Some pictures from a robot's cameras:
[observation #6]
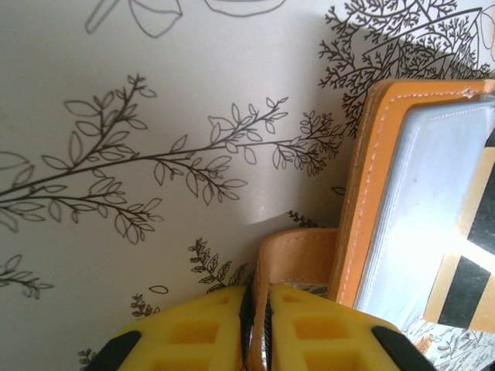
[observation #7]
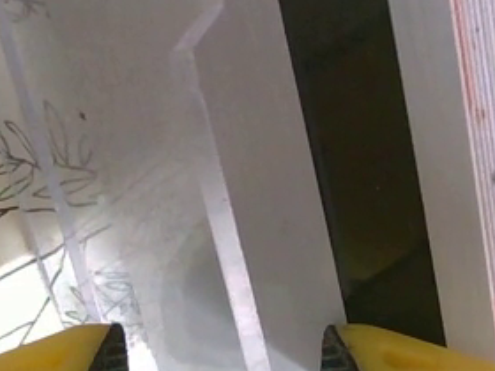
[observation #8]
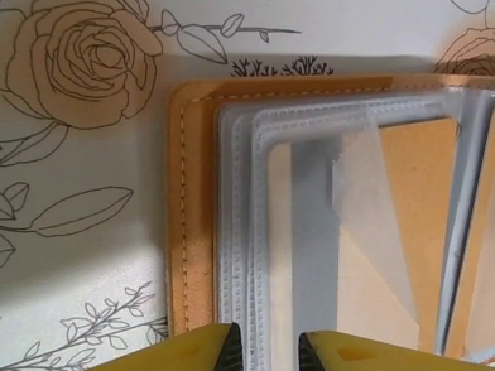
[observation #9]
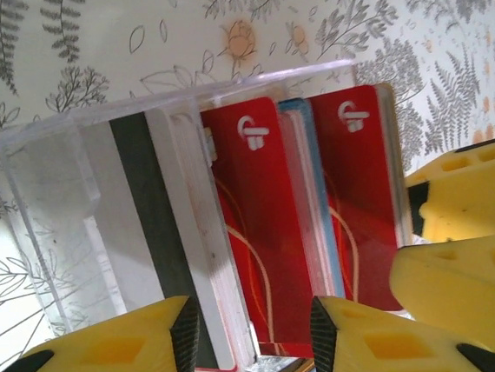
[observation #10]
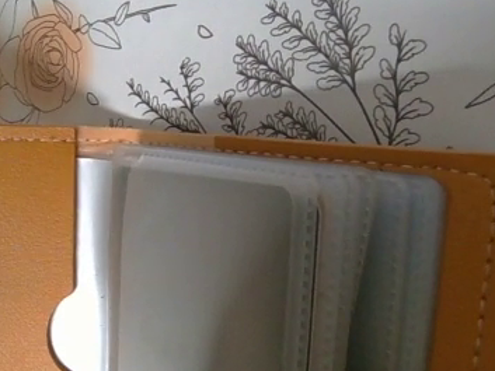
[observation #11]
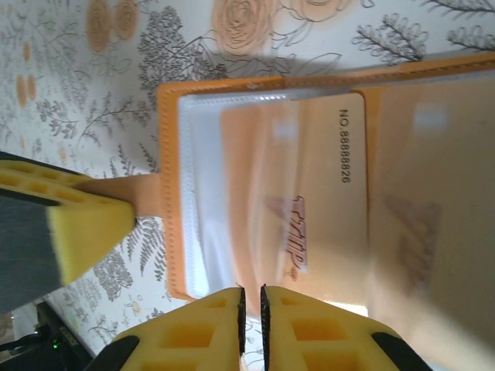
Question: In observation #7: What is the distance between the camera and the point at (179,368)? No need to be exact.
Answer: 12 cm

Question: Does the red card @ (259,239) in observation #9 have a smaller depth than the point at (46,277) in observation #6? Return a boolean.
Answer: false

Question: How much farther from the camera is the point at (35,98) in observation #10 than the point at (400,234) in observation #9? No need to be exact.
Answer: 3 cm

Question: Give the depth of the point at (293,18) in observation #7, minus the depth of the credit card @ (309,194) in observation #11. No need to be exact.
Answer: -3 cm

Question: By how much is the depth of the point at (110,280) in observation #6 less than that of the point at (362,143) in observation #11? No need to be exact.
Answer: 3 cm

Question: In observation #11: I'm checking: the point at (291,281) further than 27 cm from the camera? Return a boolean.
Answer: false

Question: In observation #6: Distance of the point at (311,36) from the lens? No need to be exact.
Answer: 7 cm

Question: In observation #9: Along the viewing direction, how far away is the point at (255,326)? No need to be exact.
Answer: 12 cm

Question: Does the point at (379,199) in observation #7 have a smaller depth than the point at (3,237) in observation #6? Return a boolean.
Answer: false

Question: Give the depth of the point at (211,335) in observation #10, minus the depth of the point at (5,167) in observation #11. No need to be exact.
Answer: -4 cm

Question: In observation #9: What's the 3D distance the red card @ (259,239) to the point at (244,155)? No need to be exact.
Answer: 3 cm

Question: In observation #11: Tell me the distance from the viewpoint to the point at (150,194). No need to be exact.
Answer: 15 cm

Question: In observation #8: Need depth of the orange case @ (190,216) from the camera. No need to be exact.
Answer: 11 cm

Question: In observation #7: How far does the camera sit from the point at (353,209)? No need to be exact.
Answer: 8 cm

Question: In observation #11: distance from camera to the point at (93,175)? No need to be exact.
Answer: 26 cm

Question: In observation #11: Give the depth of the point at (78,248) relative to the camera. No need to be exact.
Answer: 12 cm

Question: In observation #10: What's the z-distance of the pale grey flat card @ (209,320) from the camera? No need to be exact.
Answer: 9 cm

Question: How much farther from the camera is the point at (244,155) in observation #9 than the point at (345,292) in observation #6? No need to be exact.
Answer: 3 cm

